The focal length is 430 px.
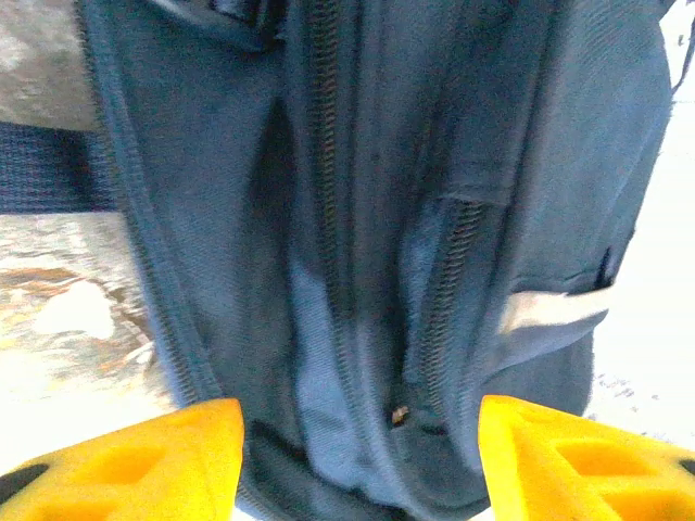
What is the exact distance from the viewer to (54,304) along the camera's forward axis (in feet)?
0.422

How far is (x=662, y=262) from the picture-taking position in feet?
1.948

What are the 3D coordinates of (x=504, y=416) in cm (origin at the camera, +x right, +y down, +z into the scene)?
(2.8, 2.9, 7.9)

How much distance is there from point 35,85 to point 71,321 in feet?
0.228

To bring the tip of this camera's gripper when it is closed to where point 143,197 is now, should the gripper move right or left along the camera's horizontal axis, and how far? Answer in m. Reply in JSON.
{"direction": "left", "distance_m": 0.049}

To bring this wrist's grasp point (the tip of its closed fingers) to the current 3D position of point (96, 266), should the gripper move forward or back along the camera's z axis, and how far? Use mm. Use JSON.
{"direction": "forward", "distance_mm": 42}

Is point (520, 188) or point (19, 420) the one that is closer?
point (520, 188)

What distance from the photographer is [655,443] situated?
2.68 inches

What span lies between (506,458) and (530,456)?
11 mm

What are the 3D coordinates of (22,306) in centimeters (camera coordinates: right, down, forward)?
(-9.6, 1.3, 12.2)

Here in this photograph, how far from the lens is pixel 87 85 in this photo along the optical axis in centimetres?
12.3

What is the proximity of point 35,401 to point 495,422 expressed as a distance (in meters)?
0.135

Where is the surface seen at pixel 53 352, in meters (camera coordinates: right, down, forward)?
(-0.093, 0.028, 0.131)

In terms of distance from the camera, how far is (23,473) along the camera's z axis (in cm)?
6.2

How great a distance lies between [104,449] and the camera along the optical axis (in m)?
0.069

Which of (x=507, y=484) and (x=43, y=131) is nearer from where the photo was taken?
(x=507, y=484)

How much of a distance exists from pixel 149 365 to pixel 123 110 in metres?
0.099

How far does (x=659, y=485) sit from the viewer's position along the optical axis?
5.7 centimetres

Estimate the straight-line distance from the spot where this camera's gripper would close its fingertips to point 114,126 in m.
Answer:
0.084

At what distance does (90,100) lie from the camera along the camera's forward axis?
0.408ft

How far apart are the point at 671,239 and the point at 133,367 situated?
27.28 inches

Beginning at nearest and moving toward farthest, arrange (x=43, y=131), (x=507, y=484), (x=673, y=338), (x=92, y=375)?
(x=507, y=484) < (x=43, y=131) < (x=92, y=375) < (x=673, y=338)

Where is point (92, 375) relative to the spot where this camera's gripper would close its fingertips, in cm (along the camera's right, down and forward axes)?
(-8.8, 0.3, 4.8)

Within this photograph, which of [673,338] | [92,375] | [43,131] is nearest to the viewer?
[43,131]

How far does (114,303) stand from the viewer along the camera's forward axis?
0.142 meters

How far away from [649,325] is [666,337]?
2.3cm

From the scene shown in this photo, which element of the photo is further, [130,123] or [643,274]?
[643,274]
